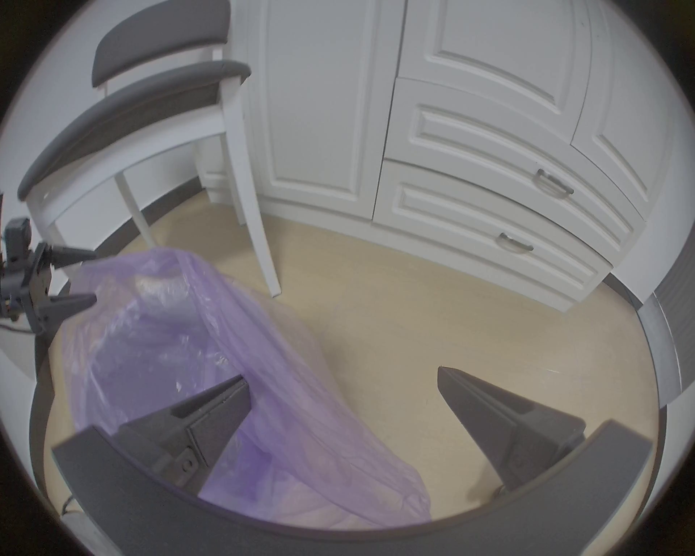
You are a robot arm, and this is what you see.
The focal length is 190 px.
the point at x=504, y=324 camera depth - 41.7 cm
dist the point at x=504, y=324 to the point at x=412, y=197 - 42.5 cm
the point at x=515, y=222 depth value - 36.0 cm
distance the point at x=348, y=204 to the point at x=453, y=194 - 28.0 cm
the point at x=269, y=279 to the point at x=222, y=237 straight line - 34.9 cm
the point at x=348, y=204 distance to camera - 52.0 cm
